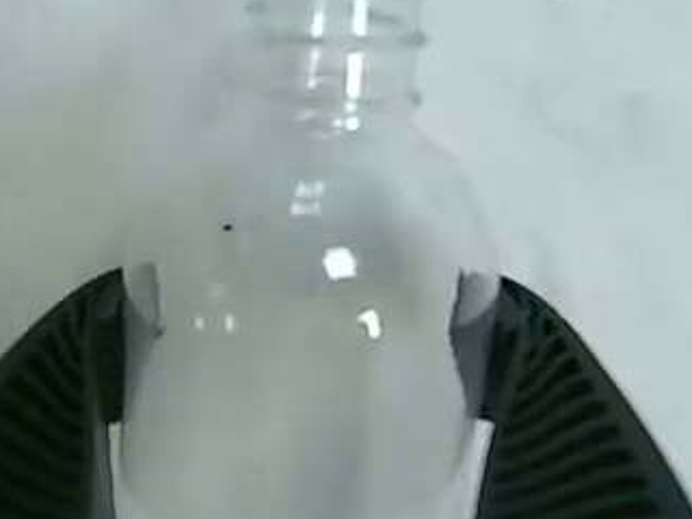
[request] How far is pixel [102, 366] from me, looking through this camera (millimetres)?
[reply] Depth: 115 millimetres.
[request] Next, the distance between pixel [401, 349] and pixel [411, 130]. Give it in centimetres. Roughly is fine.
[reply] The distance is about 3 centimetres.
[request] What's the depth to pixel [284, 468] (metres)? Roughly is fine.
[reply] Depth: 0.14 metres.
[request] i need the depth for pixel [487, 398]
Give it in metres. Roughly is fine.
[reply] It's roughly 0.12 metres from the lens.
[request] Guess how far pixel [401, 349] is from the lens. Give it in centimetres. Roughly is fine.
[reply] About 13 centimetres.
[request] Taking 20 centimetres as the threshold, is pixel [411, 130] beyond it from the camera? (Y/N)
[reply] N
